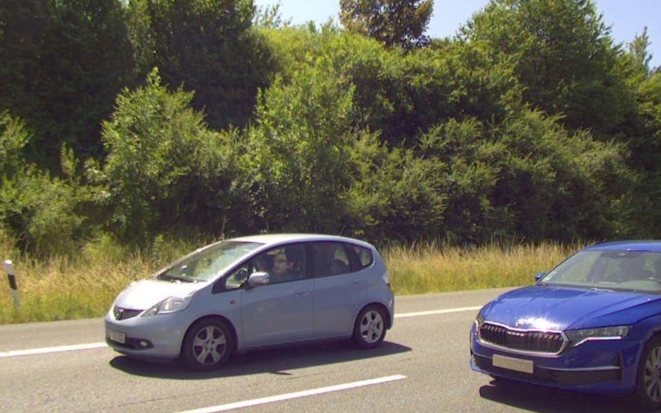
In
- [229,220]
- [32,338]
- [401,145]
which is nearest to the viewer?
[32,338]

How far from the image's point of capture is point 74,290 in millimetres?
13522

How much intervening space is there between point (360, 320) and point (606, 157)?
24.3m

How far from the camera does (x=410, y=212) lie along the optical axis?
77.3 ft

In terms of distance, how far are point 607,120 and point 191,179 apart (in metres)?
22.0

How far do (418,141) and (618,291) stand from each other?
2462 centimetres

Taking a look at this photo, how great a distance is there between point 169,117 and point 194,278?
13428 millimetres

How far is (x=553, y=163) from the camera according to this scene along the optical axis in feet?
95.2

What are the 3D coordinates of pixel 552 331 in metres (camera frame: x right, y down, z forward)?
(1.94, 1.05, 6.11)

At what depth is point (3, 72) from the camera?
21292 millimetres

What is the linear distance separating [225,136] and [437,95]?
35.9ft

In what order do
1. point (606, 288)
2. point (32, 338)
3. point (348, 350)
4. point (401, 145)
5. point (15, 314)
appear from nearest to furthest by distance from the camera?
point (606, 288), point (348, 350), point (32, 338), point (15, 314), point (401, 145)

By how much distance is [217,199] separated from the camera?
822 inches

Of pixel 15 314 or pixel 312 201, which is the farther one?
pixel 312 201

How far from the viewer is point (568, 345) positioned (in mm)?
5930

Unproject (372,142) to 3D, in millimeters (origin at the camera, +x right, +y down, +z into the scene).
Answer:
(1453, -2126, 24555)

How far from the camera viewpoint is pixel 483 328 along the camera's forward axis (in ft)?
22.1

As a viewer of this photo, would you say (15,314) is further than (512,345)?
Yes

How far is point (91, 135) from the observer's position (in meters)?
23.2

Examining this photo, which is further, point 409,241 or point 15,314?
point 409,241

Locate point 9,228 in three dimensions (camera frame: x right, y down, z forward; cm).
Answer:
(-771, 53, 1681)

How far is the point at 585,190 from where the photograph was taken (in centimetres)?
3047

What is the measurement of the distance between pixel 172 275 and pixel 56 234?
947 cm
